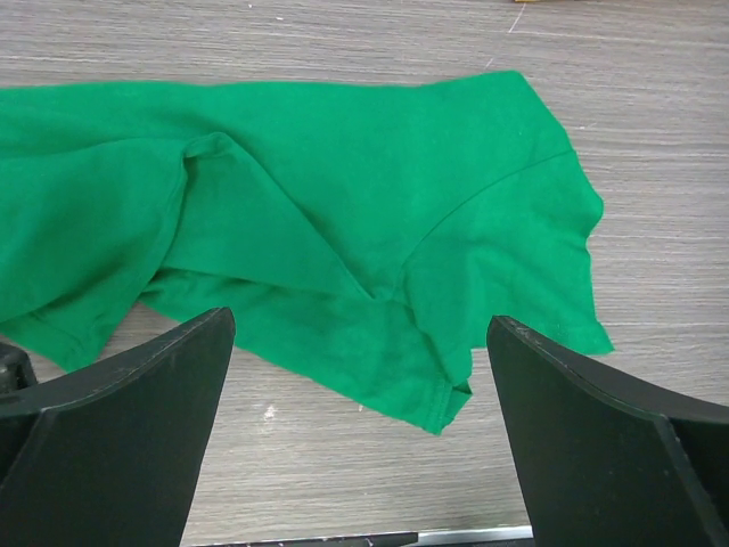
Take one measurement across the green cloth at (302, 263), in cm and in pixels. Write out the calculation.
Physical size ≈ 20.0 cm
Opposite edges: (298, 83), (306, 375)
Size in the image = √((306 - 298)² + (375 - 83)²) = 292 px
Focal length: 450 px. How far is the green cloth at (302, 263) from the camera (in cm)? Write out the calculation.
Distance from the camera = focal length · physical size / size in the image = 450 · 20.0 / 292 = 30.8 cm
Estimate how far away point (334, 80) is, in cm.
31.7
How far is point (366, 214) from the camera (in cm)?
30.3
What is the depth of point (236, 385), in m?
0.310
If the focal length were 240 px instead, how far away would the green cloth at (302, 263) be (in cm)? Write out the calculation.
Distance from the camera = focal length · physical size / size in the image = 240 · 20.0 / 292 = 16.4 cm
